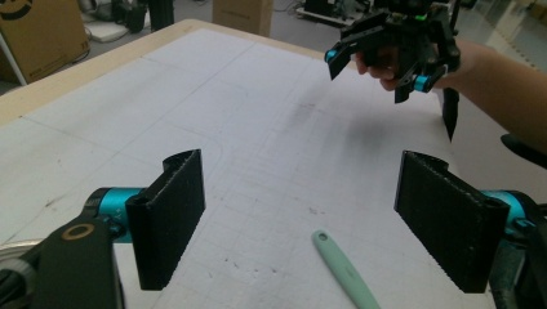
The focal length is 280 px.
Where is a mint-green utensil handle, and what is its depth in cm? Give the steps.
Position in the image: (345, 272)
Edges: (336, 277), (353, 265)
Size in the image = √((353 - 336)² + (277 - 265)²) = 21 px
Physical size ≈ 1.8 cm
Distance = focal length × physical size / size in the image = 280 × 1.8 / 21 = 24.0 cm
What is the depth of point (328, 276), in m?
0.228
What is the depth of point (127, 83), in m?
0.400
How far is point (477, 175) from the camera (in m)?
1.376
